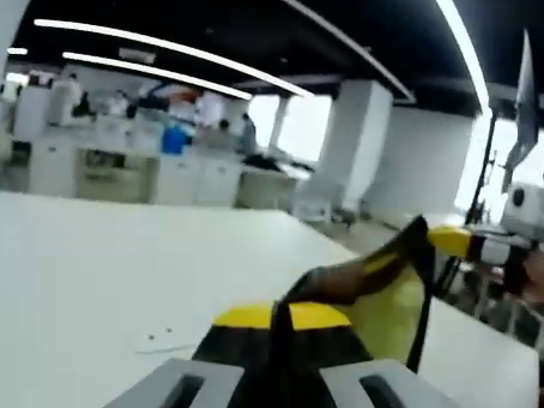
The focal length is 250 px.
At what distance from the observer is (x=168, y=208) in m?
0.831

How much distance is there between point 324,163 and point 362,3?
2.924 metres

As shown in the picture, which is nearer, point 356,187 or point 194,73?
point 356,187

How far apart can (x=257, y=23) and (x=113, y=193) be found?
309.6 cm

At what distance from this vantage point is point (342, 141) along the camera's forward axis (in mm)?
4258

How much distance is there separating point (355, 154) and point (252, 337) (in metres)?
4.289

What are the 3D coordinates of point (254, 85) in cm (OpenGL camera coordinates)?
(-43.2, 283.2, -567.9)

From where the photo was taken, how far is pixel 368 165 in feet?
14.027

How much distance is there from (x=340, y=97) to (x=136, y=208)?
4.415 meters

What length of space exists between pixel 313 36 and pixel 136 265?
12.155 feet

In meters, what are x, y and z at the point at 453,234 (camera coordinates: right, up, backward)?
(0.192, -0.035, -0.219)

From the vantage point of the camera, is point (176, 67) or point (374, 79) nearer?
point (374, 79)

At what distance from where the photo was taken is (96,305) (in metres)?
0.313

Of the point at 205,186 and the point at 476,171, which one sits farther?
the point at 476,171

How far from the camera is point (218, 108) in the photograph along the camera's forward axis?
5719 mm

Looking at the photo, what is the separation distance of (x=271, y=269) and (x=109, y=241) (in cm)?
40.0

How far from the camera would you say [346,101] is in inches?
165.01

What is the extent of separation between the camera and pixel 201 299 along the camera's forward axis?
43.0cm

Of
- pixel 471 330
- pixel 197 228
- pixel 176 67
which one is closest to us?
pixel 471 330

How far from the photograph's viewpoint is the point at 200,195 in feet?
7.520

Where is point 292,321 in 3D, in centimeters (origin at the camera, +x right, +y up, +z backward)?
(0.8, -4.9, -9.8)

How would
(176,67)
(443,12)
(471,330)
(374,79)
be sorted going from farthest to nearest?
1. (176,67)
2. (374,79)
3. (443,12)
4. (471,330)

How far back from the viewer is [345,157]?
4.186 metres
